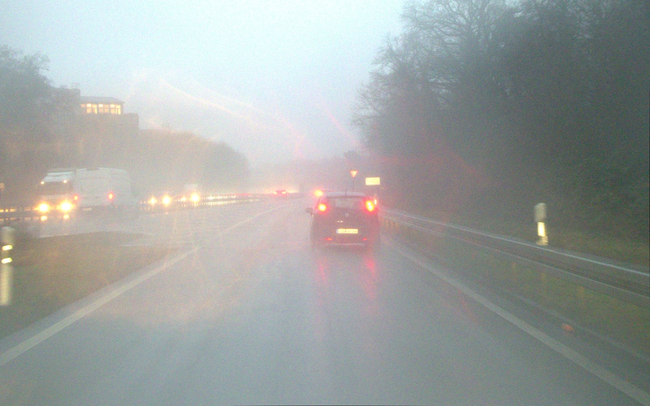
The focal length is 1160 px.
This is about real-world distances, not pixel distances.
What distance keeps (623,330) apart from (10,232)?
7.38 metres

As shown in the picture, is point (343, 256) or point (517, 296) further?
point (343, 256)

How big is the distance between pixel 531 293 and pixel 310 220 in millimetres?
11659

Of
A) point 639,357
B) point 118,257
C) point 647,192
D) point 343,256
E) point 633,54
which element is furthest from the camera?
point 633,54

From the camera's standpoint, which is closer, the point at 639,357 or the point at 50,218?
the point at 639,357

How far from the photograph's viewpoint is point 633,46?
37.3 m

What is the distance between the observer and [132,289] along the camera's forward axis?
17230 millimetres

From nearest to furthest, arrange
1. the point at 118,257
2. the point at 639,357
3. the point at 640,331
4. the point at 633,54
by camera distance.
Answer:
the point at 639,357 → the point at 640,331 → the point at 118,257 → the point at 633,54

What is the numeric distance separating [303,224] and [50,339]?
15.7m

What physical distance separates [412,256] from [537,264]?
468 inches

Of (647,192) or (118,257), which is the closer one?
(118,257)

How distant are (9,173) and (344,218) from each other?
1348 cm

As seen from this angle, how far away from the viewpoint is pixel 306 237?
88.5 ft

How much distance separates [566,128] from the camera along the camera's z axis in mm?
14931

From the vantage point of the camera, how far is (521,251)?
49.4 feet

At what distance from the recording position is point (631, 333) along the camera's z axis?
1158 centimetres

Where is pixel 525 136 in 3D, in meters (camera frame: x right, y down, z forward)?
(2.61, -0.79, 14.97)

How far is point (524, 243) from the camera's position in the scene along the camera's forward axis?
1502 cm

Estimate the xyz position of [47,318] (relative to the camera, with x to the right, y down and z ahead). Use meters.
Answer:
(-3.32, 1.44, 14.02)

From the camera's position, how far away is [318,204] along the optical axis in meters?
27.1

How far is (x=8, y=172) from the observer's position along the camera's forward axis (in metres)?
14.3

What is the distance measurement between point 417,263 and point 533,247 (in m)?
12.0

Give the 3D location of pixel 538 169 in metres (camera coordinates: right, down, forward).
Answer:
(2.79, -0.38, 14.97)
